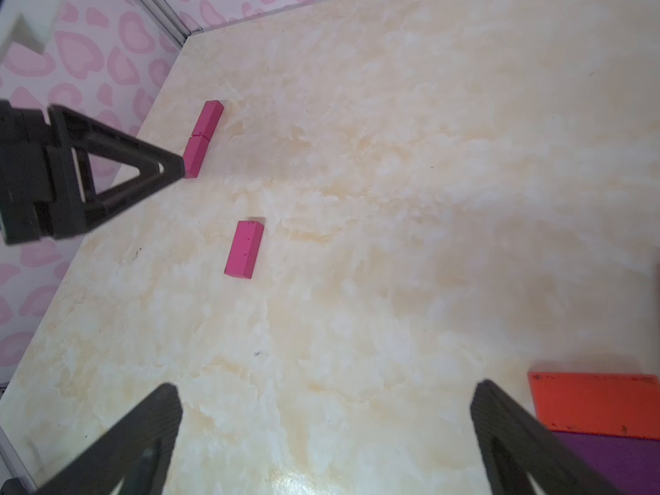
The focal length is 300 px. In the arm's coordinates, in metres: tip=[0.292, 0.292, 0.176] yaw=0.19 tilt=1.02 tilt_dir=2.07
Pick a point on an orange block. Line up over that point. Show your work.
Orange block: pixel (588, 403)
Where the gripper would land: (416, 398)
Gap right in the image: about 0.102 m
Gap up in the image: about -0.001 m
Image right, in the arm's axes = (cos(yaw), sin(yaw)) = (cos(0.19), sin(0.19)) = (0.982, 0.189)
Image up, in the arm's axes = (-sin(yaw), cos(yaw)) = (-0.189, 0.982)
Move = gap right * image right + gap up * image up = 0.102 * (0.982, 0.189) + (-0.001) * (-0.189, 0.982) = (0.100, 0.018) m
Goal = tip + move = (0.292, 0.292) + (0.100, 0.018) = (0.392, 0.310) m
Distance to move = sqrt(0.100^2 + 0.018^2) = 0.102 m
Lined up before the move (within 0.02 m)? 0.102 >= 0.02, so no
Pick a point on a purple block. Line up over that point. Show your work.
Purple block: pixel (645, 466)
Where the gripper would land: (416, 398)
Gap right in the image: about 0.117 m
Gap up in the image: about -0.029 m
Image right, in the arm's axes = (cos(yaw), sin(yaw)) = (cos(0.19), sin(0.19)) = (0.982, 0.189)
Image up, in the arm's axes = (-sin(yaw), cos(yaw)) = (-0.189, 0.982)
Move = gap right * image right + gap up * image up = 0.117 * (0.982, 0.189) + (-0.029) * (-0.189, 0.982) = (0.120, -0.006) m
Goal = tip + move = (0.292, 0.292) + (0.120, -0.006) = (0.412, 0.286) m
Distance to move = sqrt(0.120^2 + (-0.006)^2) = 0.120 m
Lined up before the move (within 0.02 m)? 0.120 >= 0.02, so no
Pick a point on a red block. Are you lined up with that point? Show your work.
Red block: pixel (249, 229)
Where the gripper would land: (416, 398)
Gap right in the image: about -0.161 m
Gap up in the image: about 0.158 m
Image right, in the arm's axes = (cos(yaw), sin(yaw)) = (cos(0.19), sin(0.19)) = (0.982, 0.189)
Image up, in the arm's axes = (-sin(yaw), cos(yaw)) = (-0.189, 0.982)
Move = gap right * image right + gap up * image up = -0.161 * (0.982, 0.189) + 0.158 * (-0.189, 0.982) = (-0.188, 0.125) m
Goal = tip + move = (0.292, 0.292) + (-0.188, 0.125) = (0.104, 0.417) m
Distance to move = sqrt((-0.188)^2 + 0.125^2) = 0.226 m
Lined up (within 0.02 m)? 0.226 >= 0.02, so no
